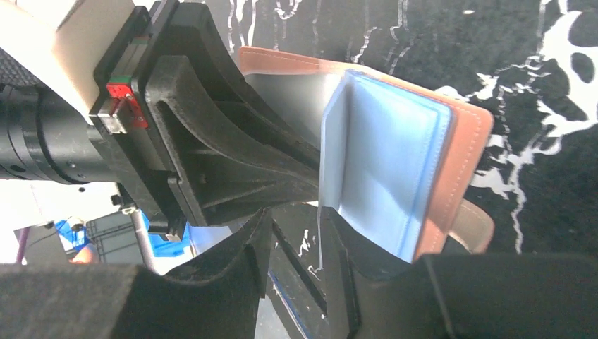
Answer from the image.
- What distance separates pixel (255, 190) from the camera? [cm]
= 16.8
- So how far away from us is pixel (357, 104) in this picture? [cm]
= 16.3
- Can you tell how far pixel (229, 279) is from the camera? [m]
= 0.062
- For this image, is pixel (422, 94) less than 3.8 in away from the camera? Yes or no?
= No.
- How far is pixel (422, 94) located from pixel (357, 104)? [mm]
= 35
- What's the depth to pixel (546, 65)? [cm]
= 10.0
